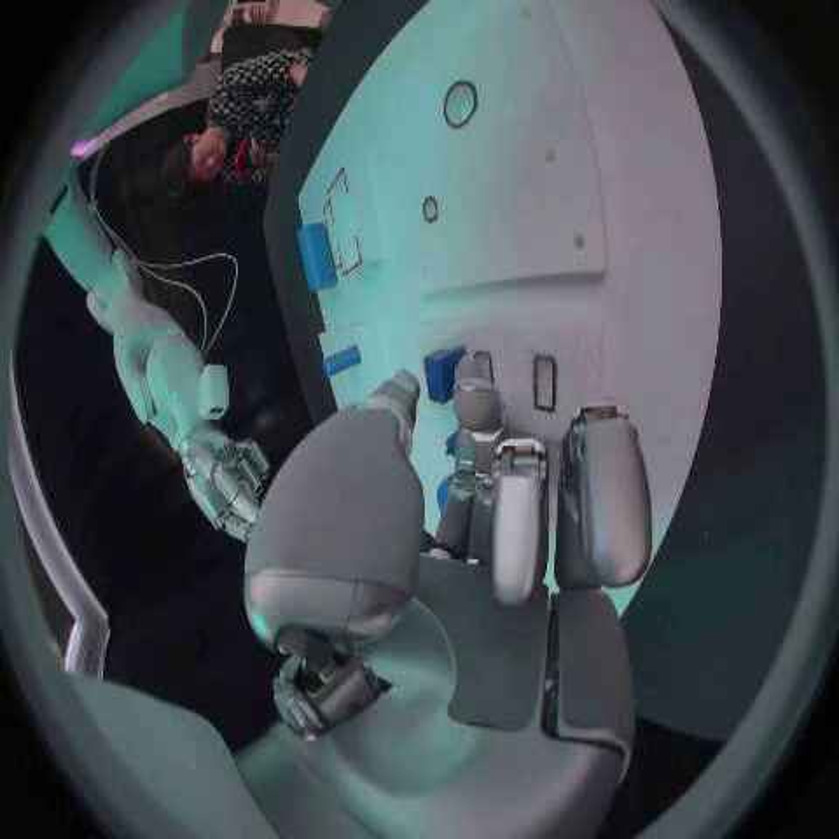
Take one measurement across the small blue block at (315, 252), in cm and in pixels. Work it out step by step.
Physical size ~ 6.3 cm
Endpoints: (310, 224), (323, 287)
Size in the image = sqrt((323 - 310)**2 + (287 - 224)**2) = 64 px
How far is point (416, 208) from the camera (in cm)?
12.6
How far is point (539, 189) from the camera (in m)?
0.08
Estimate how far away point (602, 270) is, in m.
0.07
